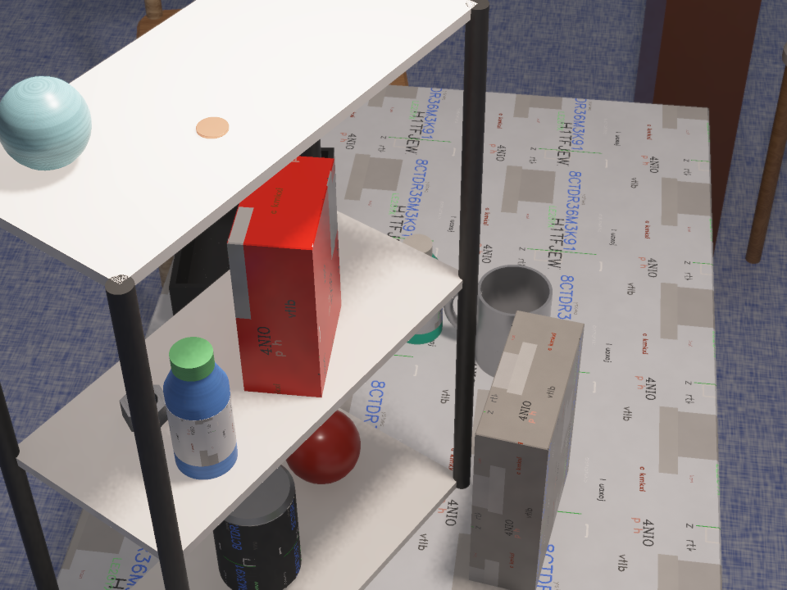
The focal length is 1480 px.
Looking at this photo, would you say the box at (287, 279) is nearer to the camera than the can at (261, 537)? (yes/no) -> yes
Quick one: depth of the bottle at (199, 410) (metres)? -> roughly 1.013 metres
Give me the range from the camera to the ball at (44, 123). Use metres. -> roughly 0.867 metres
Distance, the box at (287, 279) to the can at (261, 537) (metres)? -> roughly 0.297 metres
